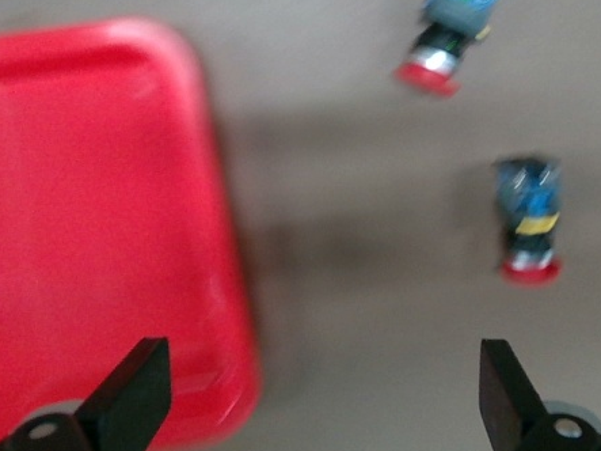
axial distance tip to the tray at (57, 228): 16 centimetres
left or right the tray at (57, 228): left
